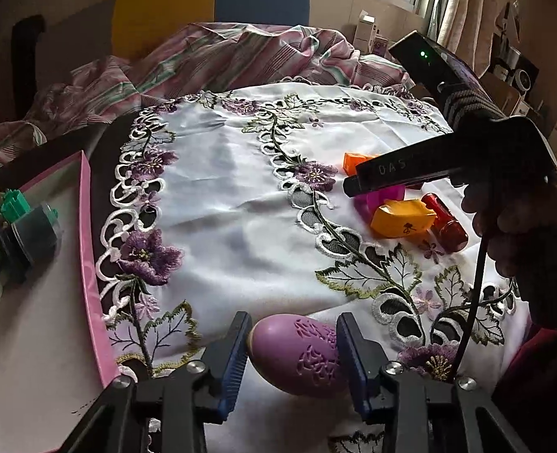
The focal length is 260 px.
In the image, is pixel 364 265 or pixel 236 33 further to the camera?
pixel 236 33

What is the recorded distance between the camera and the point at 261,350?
0.097m

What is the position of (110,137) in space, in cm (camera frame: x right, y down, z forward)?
(-26.5, -14.6, 32.2)

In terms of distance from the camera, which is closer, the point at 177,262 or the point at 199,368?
the point at 199,368

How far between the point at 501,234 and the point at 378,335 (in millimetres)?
110

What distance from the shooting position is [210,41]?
1.854 ft

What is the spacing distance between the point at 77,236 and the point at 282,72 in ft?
1.798

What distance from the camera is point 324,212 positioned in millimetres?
238

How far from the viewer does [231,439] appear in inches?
4.07

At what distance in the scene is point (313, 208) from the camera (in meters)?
0.240

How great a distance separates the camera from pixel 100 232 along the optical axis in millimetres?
194

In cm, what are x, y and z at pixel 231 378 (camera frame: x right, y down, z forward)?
(-1.7, 5.2, 7.6)

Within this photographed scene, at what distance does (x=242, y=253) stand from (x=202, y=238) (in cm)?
3.5

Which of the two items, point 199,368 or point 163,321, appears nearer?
point 199,368

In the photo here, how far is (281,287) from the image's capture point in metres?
0.175

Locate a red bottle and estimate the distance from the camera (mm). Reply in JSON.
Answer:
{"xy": [446, 222], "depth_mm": 218}

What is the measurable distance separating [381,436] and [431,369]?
0.060 m

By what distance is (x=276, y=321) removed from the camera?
0.106 m

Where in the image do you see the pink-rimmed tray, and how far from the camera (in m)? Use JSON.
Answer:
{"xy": [86, 243], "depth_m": 0.163}

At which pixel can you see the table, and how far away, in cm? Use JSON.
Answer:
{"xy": [220, 218], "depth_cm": 21.8}
